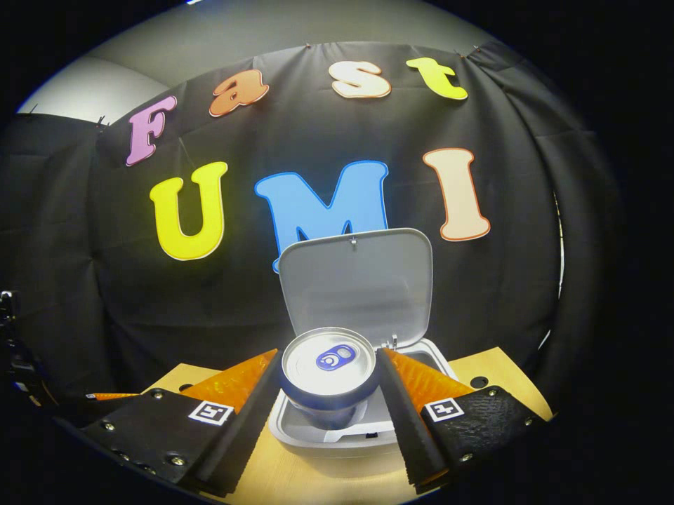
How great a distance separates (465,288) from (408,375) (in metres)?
0.584

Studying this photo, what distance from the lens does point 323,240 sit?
0.254 metres

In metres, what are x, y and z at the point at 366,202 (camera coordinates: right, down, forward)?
(0.075, -0.143, 0.551)

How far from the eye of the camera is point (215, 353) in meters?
0.602

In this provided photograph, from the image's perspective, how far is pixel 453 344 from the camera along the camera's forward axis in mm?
596

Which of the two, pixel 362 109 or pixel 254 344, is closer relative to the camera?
pixel 362 109

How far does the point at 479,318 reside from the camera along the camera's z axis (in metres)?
0.580

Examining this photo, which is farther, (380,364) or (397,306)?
(397,306)

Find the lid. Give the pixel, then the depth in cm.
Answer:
(355, 284), 27.1 cm

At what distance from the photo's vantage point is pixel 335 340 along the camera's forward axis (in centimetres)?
12.7

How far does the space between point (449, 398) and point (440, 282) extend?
1.861 ft

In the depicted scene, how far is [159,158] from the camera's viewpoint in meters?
0.500

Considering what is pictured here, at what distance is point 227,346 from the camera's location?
60.1 cm

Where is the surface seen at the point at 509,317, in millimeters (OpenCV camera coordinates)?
(582, 241, 565)

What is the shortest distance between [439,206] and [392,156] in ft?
0.638

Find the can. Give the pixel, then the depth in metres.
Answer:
(327,368), 0.111 metres

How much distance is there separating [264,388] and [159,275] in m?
0.707

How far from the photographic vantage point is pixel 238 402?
0.070 meters
